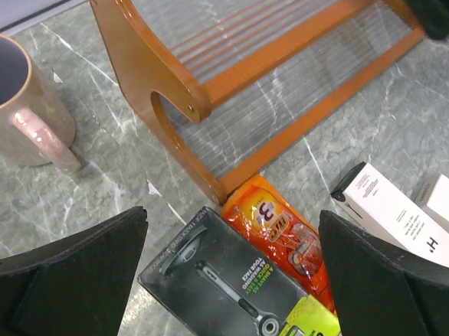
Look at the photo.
In a per-half count of items, which half's total, right or left, does the mug add to? Left.
Which of the gripper's sides, right or left, faces away from the mug from the wrist camera's view? Right.
